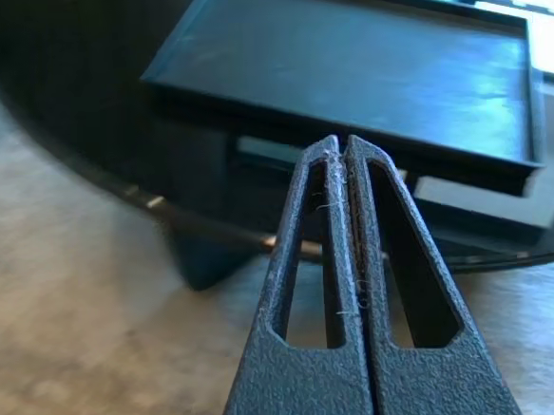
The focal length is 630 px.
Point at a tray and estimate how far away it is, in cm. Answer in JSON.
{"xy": [303, 57], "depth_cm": 62.8}
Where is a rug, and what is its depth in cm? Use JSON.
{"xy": [20, 387], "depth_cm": 82.3}
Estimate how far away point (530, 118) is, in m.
0.596
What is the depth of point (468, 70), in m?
0.636
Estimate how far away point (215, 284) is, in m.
0.957
